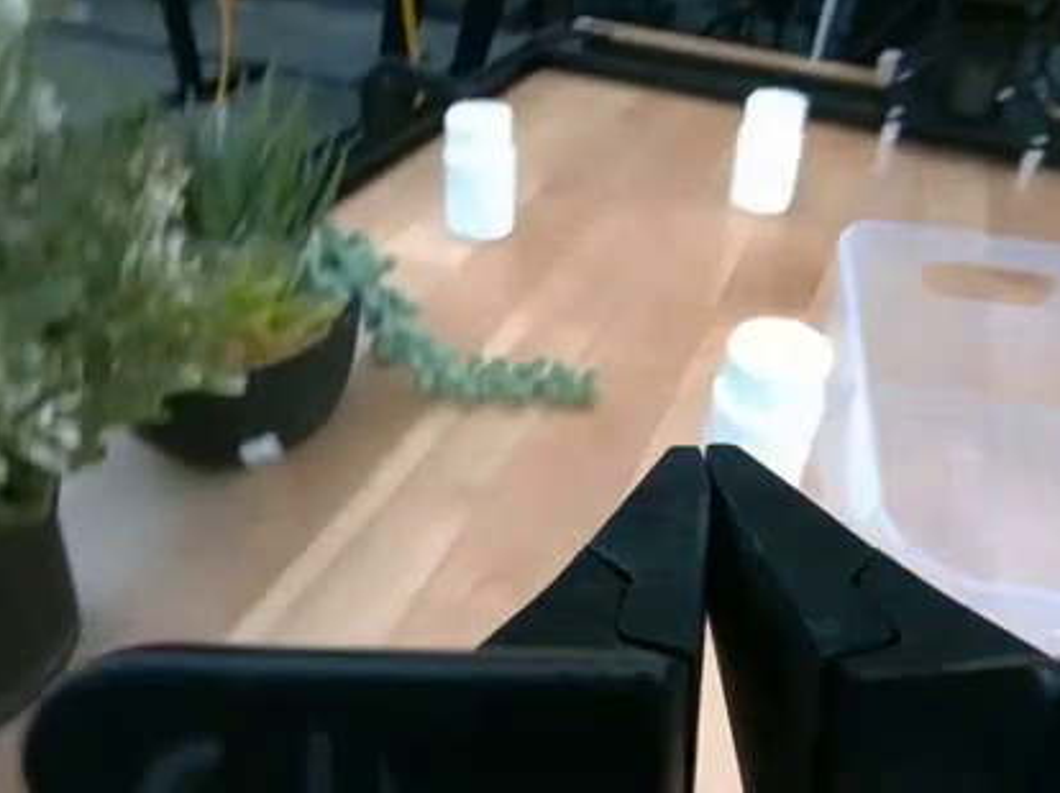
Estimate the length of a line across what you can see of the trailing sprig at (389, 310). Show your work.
True size: about 11.7 cm
Edges: (304, 259), (543, 404)
Size in the image = sqrt((543 - 304)^2 + (404 - 259)^2) = 280 px
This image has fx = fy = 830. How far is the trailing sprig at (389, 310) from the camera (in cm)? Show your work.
Distance from the camera = focal length * true size / size in the image = 830 * 11.7 / 280 = 34.7 cm
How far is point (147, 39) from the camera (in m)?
3.182
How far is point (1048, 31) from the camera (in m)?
0.608
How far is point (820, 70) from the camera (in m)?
0.765
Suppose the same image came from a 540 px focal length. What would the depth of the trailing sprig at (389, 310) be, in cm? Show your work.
Distance from the camera = focal length * true size / size in the image = 540 * 11.7 / 280 = 22.6 cm
